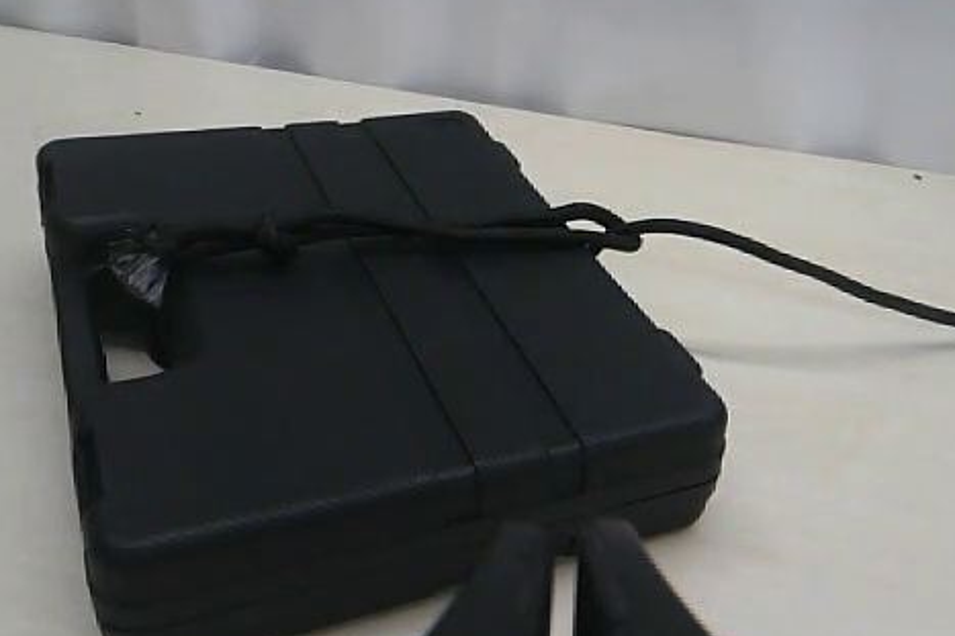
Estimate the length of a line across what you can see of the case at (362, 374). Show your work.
True span ≈ 21.2 cm
Edge pixels: (70, 410), (671, 338)
Span in the image = sqrt((671 - 70)^2 + (410 - 338)^2) = 605 px
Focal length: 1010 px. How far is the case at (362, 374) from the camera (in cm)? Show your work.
Distance from the camera = focal length * true span / span in the image = 1010 * 21.2 / 605 = 35.4 cm
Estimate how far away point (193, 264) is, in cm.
39.3
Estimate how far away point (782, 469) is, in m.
0.417
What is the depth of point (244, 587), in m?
0.298
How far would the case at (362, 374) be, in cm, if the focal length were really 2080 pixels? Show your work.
Distance from the camera = focal length * true span / span in the image = 2080 * 21.2 / 605 = 72.9 cm
